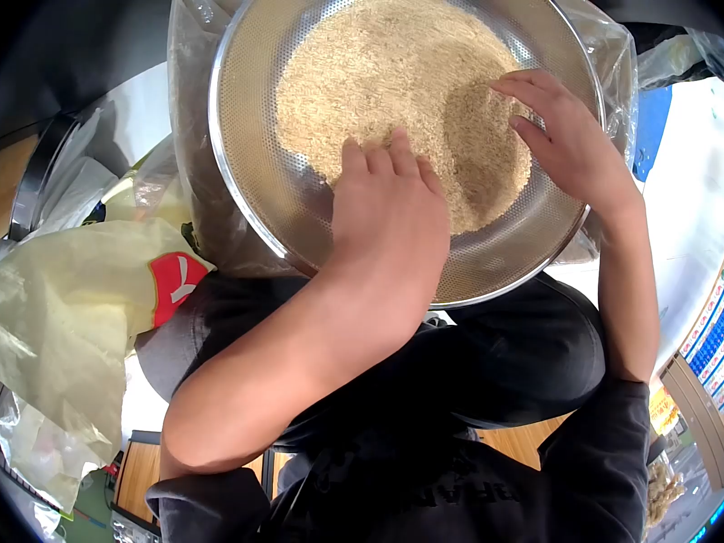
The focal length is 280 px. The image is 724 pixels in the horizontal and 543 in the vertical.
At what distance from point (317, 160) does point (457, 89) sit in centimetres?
17.5

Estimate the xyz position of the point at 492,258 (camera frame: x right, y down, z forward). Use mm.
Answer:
(128, -13, 250)

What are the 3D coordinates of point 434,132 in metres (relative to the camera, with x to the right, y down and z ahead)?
(0.074, -0.144, 0.255)

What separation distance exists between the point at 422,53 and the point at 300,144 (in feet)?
0.513

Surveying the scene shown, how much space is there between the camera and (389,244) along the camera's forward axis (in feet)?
0.471

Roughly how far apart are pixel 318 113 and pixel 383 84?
7.0 cm

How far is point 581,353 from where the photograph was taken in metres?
0.187

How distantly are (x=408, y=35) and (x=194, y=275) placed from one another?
30.5 cm

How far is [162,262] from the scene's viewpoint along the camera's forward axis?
170mm

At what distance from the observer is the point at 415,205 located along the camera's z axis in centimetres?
16.7

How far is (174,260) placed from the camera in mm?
184

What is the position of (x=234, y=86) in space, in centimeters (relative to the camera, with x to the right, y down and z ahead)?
(-10.3, -14.8, 16.8)

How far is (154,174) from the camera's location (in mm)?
312

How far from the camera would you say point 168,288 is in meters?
0.167

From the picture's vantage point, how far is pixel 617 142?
0.208 metres

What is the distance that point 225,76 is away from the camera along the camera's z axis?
15.3 cm
